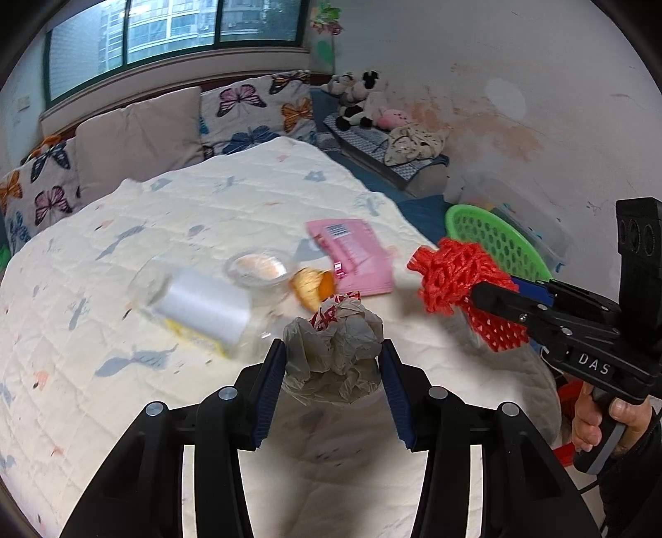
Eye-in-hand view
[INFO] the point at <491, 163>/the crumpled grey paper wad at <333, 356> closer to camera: The crumpled grey paper wad at <333, 356>.
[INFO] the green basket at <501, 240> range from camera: 0.451 m.
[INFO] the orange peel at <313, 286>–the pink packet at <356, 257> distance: 0.051 m.
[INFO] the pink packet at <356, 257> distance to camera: 0.248 m.
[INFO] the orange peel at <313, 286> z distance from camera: 0.236 m.
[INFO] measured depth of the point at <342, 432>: 0.173 m.
